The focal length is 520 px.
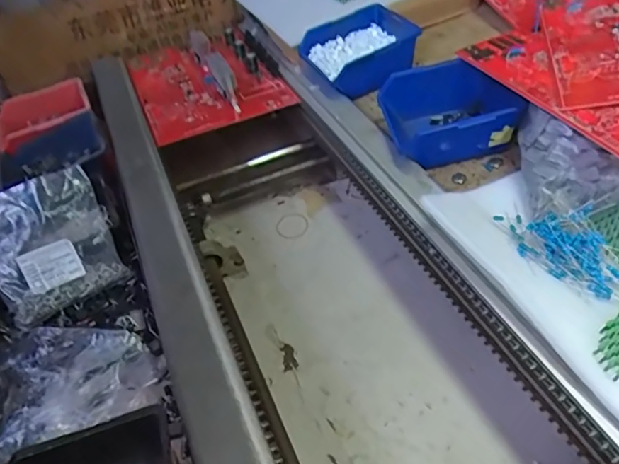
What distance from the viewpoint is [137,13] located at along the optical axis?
2.900 ft

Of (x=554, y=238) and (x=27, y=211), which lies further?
(x=27, y=211)

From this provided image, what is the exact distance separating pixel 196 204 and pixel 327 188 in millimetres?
182

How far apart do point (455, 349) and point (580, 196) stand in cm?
18.5

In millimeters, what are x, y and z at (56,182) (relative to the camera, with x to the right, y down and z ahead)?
(-251, -50, 516)

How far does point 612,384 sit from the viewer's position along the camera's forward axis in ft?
1.12

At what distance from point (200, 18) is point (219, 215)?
1.362 feet

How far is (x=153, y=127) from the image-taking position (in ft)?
2.22

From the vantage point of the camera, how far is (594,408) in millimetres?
345

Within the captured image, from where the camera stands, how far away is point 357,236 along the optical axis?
659 mm

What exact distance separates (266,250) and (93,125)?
1.032 ft

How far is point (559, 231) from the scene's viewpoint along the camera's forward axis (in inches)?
17.30

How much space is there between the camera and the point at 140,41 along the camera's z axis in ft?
3.00

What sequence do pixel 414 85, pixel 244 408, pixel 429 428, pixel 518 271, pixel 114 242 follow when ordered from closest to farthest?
1. pixel 244 408
2. pixel 518 271
3. pixel 429 428
4. pixel 114 242
5. pixel 414 85

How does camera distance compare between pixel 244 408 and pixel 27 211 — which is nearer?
pixel 244 408

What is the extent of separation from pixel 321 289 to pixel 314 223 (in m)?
0.11

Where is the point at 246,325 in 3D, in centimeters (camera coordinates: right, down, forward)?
(-6.9, 10.2, 57.0)

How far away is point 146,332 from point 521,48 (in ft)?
1.60

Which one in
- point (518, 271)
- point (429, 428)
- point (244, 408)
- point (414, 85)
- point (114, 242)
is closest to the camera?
point (244, 408)

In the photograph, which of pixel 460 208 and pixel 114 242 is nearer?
pixel 460 208

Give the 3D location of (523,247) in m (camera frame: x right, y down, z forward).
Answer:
(0.179, 0.013, 0.433)

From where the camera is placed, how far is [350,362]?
0.53 metres

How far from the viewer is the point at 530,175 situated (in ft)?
1.58
